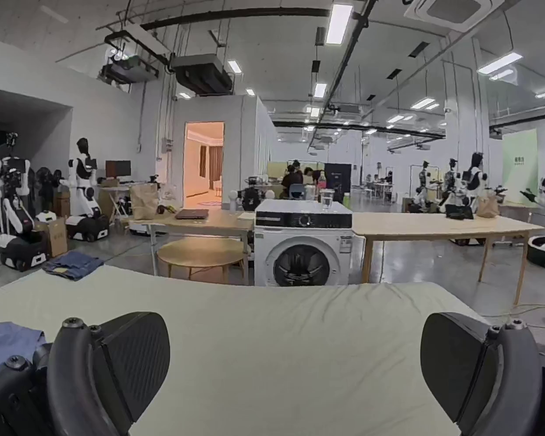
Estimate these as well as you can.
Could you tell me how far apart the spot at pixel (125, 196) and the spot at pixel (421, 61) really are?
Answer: Roughly 9.23 m
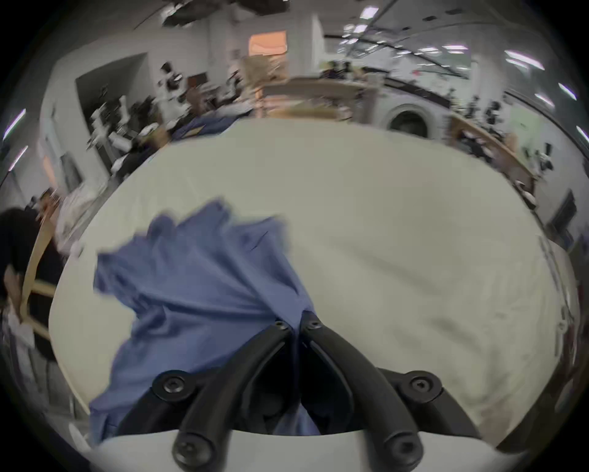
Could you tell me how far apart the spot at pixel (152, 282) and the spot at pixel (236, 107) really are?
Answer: Roughly 3.68 m
